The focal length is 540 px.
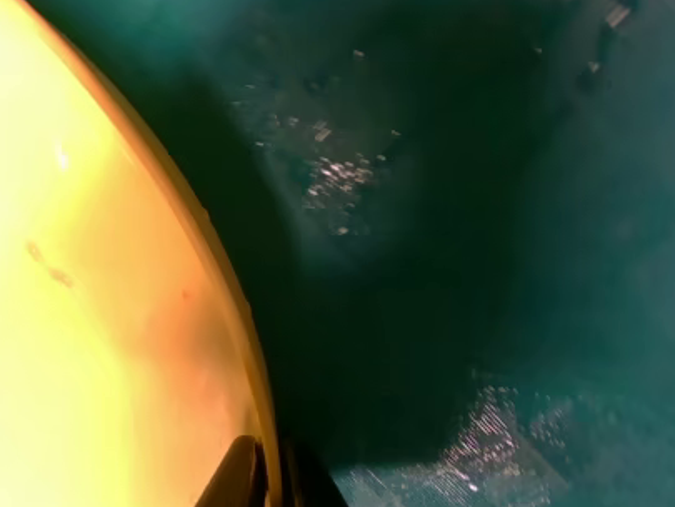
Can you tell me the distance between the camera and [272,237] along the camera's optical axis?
0.086m

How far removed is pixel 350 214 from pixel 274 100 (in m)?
0.020

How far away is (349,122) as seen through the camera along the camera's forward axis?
7.9 centimetres

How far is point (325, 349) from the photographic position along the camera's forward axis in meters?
0.090

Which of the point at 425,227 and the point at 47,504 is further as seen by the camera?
the point at 47,504

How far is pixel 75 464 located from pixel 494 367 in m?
0.082

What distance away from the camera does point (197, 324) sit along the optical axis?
0.090 meters

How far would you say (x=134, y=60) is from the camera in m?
0.080

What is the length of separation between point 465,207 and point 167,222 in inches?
1.81

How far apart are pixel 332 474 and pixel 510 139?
0.064m

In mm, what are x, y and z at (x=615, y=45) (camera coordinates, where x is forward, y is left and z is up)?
(71, -34, 25)

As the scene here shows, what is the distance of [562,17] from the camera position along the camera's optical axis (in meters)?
0.071

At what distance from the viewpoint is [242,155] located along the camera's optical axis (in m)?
0.082

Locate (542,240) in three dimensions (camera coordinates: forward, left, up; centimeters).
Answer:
(8.0, -2.8, 0.2)

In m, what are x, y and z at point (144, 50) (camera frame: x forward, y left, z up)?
(0.080, 0.029, 0.031)

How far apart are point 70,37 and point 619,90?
7.8 cm

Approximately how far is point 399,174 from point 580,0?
30 mm

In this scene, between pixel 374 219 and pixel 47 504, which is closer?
pixel 374 219

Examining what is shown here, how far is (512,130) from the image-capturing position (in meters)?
0.076

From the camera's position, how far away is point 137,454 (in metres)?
0.099
